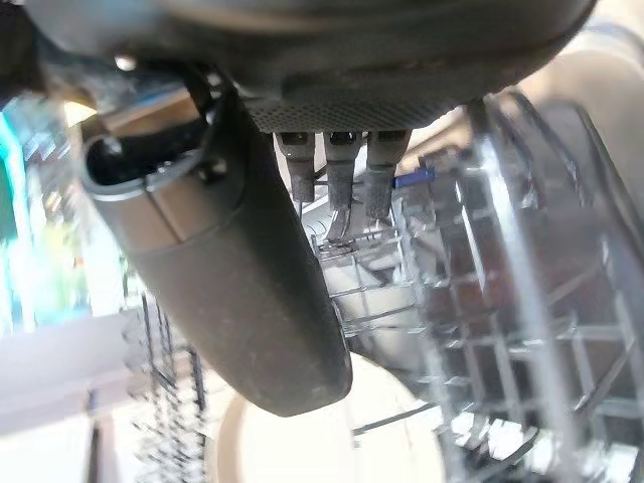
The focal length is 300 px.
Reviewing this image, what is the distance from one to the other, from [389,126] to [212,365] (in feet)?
0.227

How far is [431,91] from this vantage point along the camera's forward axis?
5.5 centimetres

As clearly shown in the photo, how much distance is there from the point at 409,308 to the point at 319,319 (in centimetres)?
23.8

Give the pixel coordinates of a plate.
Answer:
[302,443]

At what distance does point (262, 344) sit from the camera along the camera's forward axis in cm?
6.6

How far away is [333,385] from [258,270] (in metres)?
0.046

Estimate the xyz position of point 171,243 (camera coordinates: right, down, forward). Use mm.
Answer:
(-24, -1, 48)

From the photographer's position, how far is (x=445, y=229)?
261mm

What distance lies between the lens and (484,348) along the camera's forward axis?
0.248 metres

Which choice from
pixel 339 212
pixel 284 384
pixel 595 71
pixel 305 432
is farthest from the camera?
pixel 305 432

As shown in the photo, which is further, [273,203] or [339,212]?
[339,212]

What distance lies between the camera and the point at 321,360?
76 millimetres

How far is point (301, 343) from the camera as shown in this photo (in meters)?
0.069

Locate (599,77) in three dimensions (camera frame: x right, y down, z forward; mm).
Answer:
(196, -123, 212)

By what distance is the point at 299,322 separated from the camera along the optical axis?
0.066 m

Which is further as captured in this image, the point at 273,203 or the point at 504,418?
the point at 504,418

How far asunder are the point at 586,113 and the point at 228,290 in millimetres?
292

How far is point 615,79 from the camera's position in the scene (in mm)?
207
